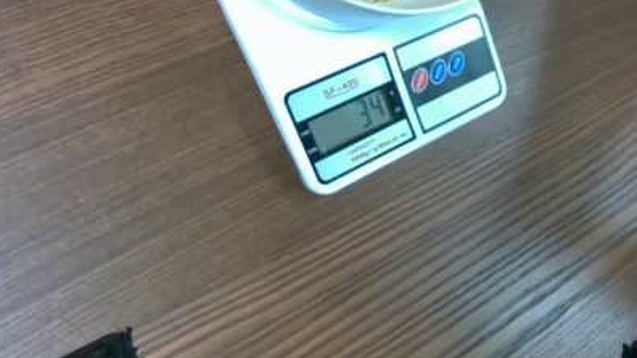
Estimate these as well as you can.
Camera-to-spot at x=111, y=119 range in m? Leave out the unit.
0.281
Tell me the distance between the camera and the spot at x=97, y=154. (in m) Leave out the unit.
0.279
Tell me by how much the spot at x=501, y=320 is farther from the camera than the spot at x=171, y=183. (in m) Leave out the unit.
0.057
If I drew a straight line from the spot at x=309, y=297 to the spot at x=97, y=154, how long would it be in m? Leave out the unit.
0.136
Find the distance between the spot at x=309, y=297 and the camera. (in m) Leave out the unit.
0.308
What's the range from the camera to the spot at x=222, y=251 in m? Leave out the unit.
0.295
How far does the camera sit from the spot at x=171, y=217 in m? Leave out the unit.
0.288
